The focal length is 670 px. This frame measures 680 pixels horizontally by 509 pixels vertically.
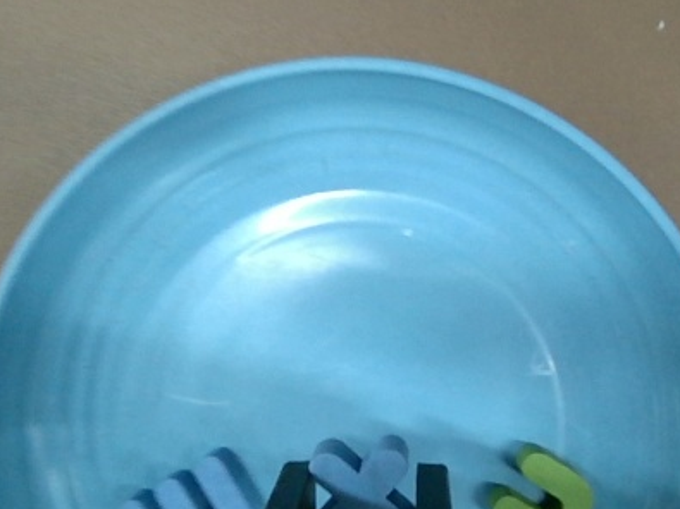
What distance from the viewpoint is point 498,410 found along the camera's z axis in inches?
7.15

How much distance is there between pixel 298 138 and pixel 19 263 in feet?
0.255

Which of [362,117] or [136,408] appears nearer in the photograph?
[362,117]

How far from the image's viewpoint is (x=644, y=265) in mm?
162

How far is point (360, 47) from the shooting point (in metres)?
0.191

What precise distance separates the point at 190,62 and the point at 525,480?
0.152 m

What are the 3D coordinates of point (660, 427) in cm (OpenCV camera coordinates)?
(8.4, 4.6, 16.7)

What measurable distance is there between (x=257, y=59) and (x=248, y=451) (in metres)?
0.112

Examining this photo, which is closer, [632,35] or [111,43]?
[632,35]

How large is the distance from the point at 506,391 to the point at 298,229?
0.241 ft

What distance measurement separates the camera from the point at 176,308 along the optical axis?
7.58 inches

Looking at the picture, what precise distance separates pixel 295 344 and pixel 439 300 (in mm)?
43

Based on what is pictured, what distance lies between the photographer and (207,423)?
19.4 cm

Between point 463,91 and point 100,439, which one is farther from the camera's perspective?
point 100,439

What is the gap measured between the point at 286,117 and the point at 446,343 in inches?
2.93

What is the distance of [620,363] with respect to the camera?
0.171 metres

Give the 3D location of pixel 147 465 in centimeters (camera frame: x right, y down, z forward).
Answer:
(-5.5, 6.1, 19.7)

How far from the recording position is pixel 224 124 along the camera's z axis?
0.581ft

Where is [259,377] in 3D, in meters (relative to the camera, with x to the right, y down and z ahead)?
(-0.023, 0.035, 0.192)

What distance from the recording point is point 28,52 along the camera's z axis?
0.669ft

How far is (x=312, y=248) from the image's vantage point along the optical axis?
0.189 m
